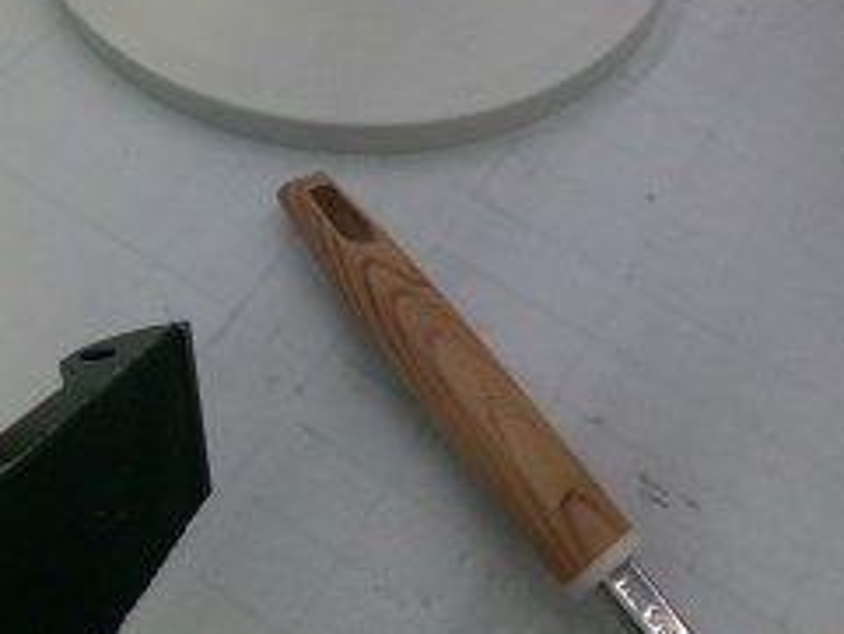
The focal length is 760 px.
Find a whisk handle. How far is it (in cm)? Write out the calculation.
Position in the image: (457, 376)
Endpoints: (295, 180), (607, 568)
Apparent size = √((607 - 295)² + (568 - 180)²) = 498 px
Real size ≈ 11.9 cm
Depth = focal length × real size / apparent size = 760 × 11.9 / 498 = 18.2 cm
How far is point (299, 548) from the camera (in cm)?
17.0
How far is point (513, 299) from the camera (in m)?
0.200
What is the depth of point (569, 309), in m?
0.201
